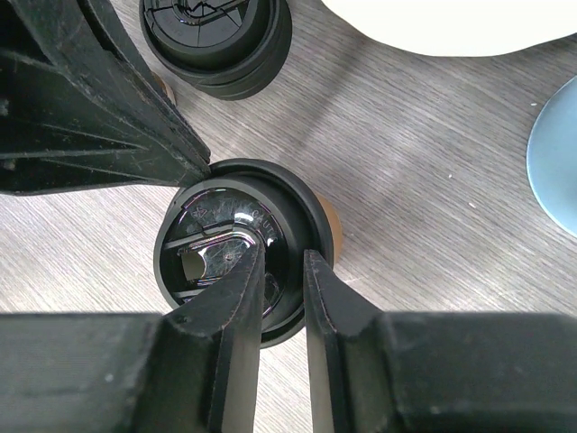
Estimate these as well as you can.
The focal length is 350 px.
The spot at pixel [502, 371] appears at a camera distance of 3.1 cm.
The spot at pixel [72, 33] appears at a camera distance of 8.3 cm.
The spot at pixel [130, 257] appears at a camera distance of 30.7 cm.
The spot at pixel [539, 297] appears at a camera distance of 20.1 cm.
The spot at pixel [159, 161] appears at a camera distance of 13.9 cm.
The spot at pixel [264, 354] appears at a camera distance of 26.6 cm.
